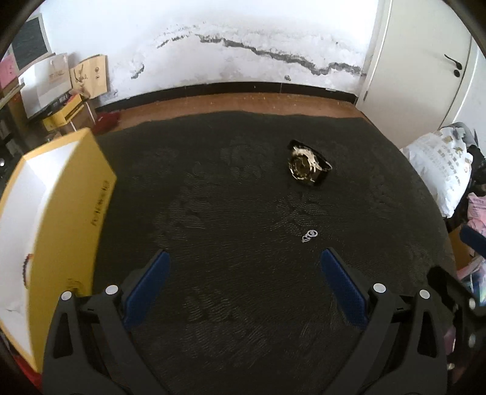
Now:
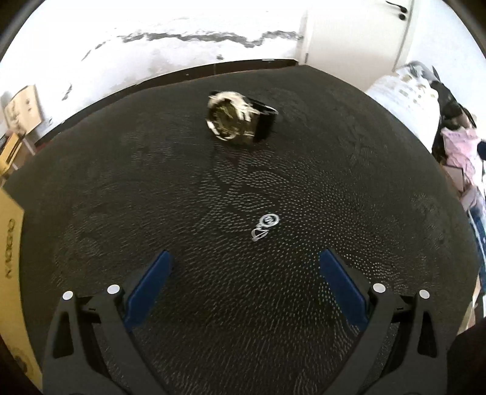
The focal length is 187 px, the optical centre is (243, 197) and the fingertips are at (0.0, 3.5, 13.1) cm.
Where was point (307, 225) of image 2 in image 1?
[331, 241]
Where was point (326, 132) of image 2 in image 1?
[360, 185]
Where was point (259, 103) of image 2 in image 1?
[322, 158]
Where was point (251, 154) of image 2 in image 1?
[310, 192]
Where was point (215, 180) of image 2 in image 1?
[287, 203]
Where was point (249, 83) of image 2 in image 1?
[317, 134]
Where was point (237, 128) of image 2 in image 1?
[306, 174]
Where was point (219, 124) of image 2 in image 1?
[295, 167]
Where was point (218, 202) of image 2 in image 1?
[287, 216]
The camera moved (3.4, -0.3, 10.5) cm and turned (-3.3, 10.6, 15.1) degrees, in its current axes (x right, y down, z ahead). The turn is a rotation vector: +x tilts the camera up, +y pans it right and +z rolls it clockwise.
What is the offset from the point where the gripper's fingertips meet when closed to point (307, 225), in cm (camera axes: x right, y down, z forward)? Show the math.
Same point in image 1: (331, 241)
Lens distortion: too large to triangulate
Depth by eye ~ 13.2 cm
Right of the camera ~ 4.8 cm
Down from the camera ~ 2.1 cm
Offset = (right, down, depth) - fingertips = (4.8, 2.1, 13.2) - (0.0, 3.5, 13.1) = (4.8, -1.4, 0.1) cm
Between the fingers? maybe
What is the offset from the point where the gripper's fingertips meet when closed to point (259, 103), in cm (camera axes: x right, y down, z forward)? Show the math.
Same point in image 1: (322, 158)
Lens distortion: small
Corrected for the turn = (322, 158) rotated by (3.3, -10.6, -15.1) degrees = (272, 135)
Shift in y = 135 - 103 = 32 px
Pixels from centre = 135 - 197 = -62 px
Depth = (focal length * move down - pixels from centre * move ahead) / shift = (187 * (-0.3) - (-62) * 10.5) / 32 = (-56.1 - (-651)) / 32 = 594.9 / 32 = 18.6 cm
Right of the camera ~ 1.8 cm
Down from the camera ~ -10.3 cm
Offset = (right, down, depth) - fingertips = (1.8, -10.3, 18.6) - (0.0, 3.5, 13.1) = (1.8, -13.8, 5.5) cm
Between the fingers? no
